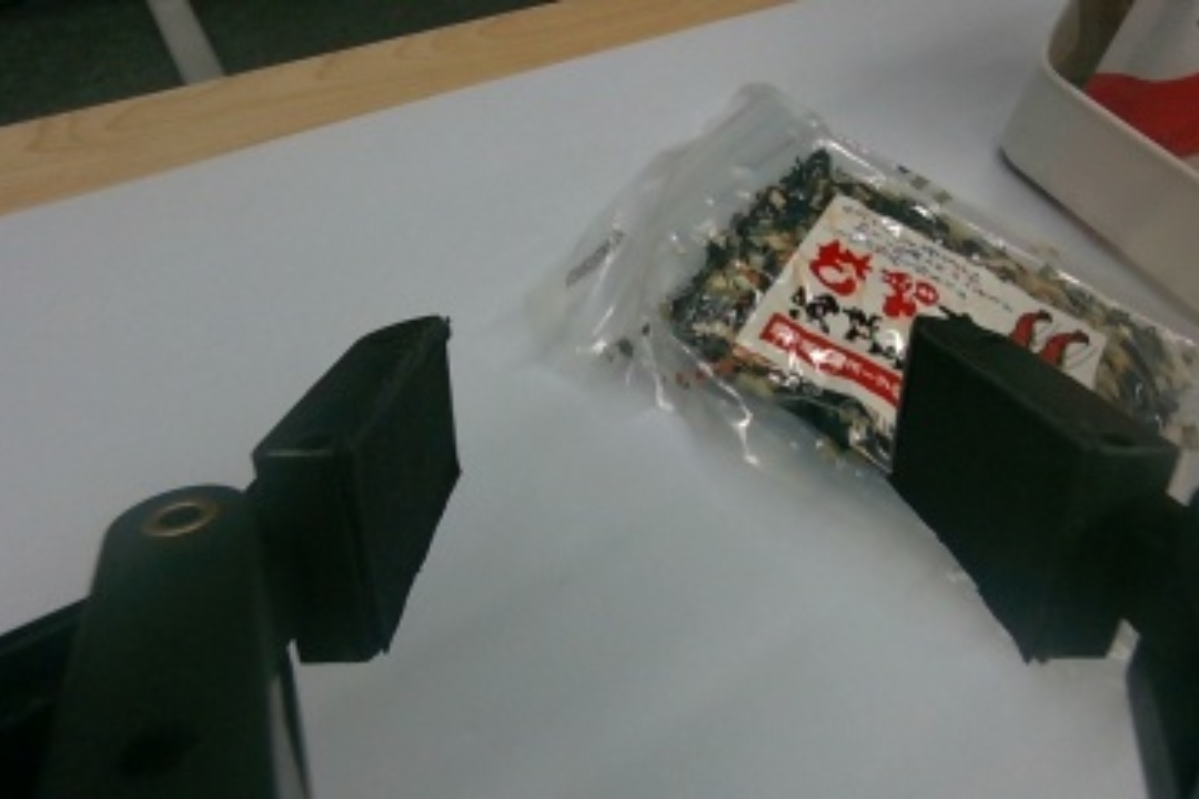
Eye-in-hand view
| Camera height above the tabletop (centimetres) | 20.7 |
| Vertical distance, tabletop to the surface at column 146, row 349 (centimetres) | 0.0 |
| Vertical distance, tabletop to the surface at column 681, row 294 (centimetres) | 1.5 |
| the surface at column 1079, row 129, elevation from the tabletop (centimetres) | 4.0 |
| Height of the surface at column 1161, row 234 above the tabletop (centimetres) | 2.6 |
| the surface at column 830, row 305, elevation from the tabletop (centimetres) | 1.7 |
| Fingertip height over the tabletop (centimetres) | 12.1 |
